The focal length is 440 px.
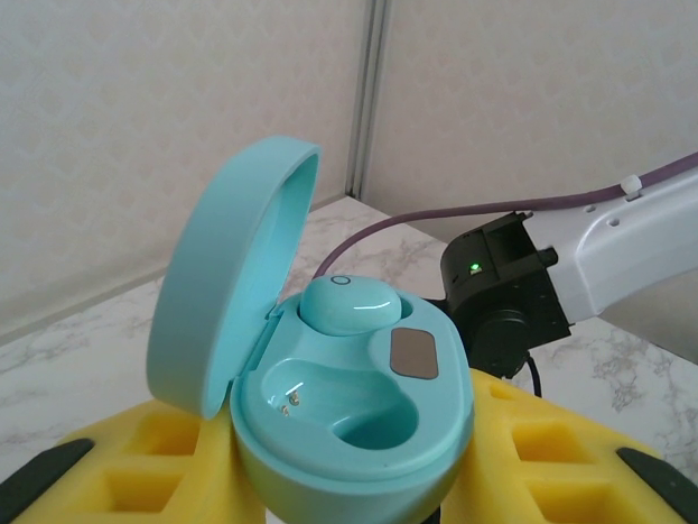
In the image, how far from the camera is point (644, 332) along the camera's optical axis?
2.407 ft

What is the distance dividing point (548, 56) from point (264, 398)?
765 mm

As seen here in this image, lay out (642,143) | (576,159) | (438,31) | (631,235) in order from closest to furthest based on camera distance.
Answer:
(631,235) → (642,143) → (576,159) → (438,31)

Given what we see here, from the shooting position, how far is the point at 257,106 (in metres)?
0.709

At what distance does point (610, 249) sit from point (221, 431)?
0.814 feet

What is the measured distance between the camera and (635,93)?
62.2cm

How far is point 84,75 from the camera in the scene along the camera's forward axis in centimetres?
49.4

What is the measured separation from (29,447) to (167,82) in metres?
0.449

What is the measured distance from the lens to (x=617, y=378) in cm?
59.7

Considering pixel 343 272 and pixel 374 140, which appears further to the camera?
pixel 374 140

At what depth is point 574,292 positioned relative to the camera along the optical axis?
0.256 meters

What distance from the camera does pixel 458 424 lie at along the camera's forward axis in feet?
0.207

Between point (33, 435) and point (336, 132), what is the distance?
70.3 centimetres

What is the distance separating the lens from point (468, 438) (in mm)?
64

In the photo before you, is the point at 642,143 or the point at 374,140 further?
the point at 374,140

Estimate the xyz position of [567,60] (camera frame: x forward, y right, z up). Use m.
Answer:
(0.659, 0.330, 0.305)

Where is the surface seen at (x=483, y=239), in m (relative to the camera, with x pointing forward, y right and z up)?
(0.295, 0.090, 0.015)
